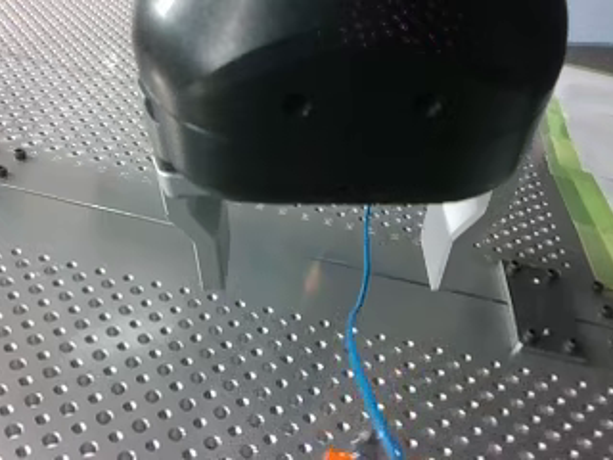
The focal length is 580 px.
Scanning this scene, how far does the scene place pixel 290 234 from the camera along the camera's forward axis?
0.477 meters

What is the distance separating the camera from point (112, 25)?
774 mm

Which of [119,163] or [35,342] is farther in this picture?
[119,163]

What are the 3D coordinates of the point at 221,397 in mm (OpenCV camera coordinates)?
(-50, 98, 335)

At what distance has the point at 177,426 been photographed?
31.5 centimetres

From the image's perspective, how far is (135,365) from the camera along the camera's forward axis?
0.345 metres

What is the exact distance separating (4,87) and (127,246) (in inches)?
11.18

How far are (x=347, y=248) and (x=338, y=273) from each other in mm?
35

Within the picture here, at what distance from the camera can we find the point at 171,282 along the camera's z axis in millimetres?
404

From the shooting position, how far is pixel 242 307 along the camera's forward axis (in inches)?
15.66

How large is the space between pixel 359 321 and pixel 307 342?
0.150 feet

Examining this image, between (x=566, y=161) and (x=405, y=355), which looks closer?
(x=405, y=355)

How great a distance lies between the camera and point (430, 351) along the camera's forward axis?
39.8 centimetres

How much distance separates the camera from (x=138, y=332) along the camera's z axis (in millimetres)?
362

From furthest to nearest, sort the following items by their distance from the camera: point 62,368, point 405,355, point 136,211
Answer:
point 136,211 > point 405,355 > point 62,368

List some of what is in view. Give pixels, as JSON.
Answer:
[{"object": "thin blue cable", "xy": [364, 280]}, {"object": "orange-tabbed fork clip", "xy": [338, 457]}]

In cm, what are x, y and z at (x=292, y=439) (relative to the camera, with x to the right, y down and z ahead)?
(-0.8, 11.7, 32.2)

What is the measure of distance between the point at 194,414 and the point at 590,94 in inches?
32.38
